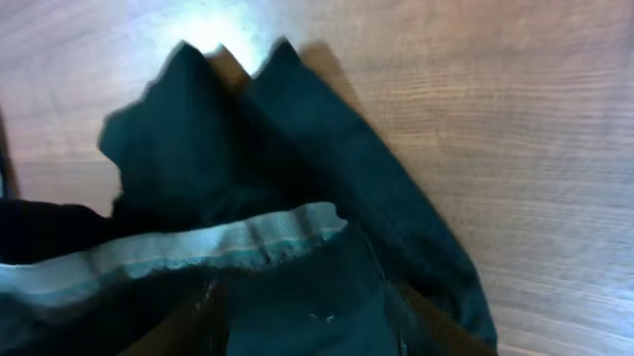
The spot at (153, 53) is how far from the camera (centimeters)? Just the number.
25.1
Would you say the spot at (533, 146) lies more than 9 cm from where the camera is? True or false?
true
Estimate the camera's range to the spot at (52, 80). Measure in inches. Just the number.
12.5
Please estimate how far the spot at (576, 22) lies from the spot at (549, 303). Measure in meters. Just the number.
0.144
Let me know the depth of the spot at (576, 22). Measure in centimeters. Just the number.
14.1
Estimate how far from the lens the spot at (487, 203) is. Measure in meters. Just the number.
0.176
